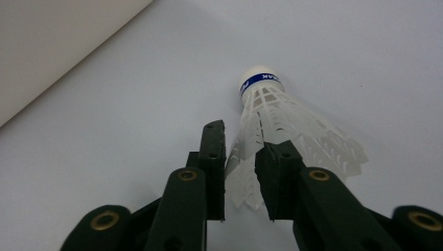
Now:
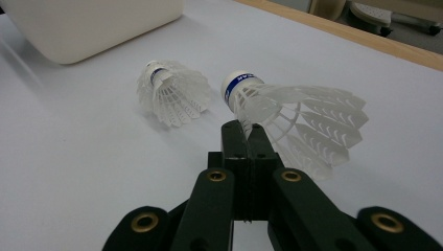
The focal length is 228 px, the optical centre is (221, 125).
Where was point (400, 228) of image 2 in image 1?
on the gripper
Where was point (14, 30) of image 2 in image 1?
out of view
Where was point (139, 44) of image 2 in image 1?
[79, 94]
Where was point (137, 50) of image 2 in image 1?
[76, 118]
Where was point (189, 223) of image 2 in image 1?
on the gripper
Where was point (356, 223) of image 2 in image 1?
on the gripper
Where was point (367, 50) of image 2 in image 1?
out of view
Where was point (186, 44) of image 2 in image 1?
[183, 88]
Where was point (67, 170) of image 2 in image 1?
out of view
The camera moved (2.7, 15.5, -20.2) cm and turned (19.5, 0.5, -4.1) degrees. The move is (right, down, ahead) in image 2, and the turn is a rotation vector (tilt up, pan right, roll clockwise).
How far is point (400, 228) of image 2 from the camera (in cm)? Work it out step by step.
Match in image 1: it moves with the camera, so can't triangulate
Depth: about 5.3 cm
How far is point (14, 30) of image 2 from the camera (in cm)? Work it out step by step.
Match in image 1: out of view, so can't triangulate
Depth: about 39.9 cm
